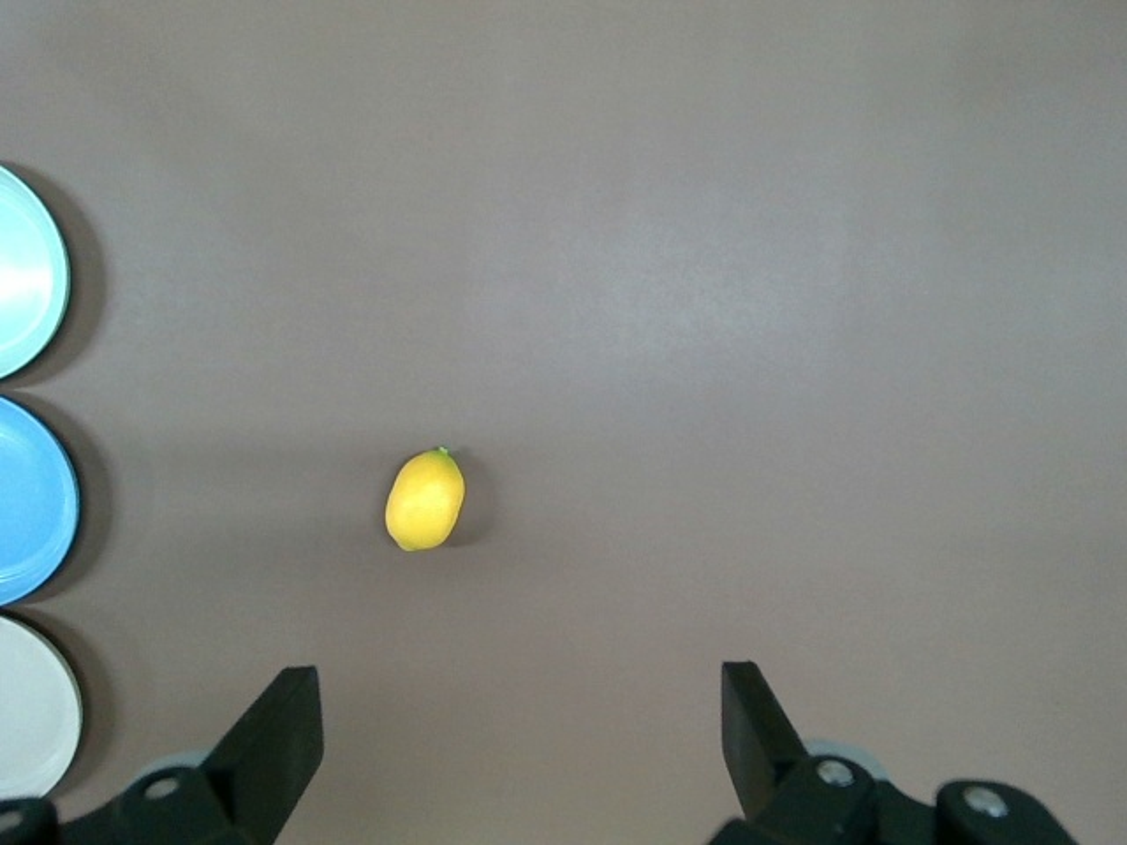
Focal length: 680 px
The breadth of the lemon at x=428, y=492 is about 0.057 metres.
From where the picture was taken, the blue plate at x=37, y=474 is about 0.599 metres away.
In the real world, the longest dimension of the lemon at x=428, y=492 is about 0.090 metres.
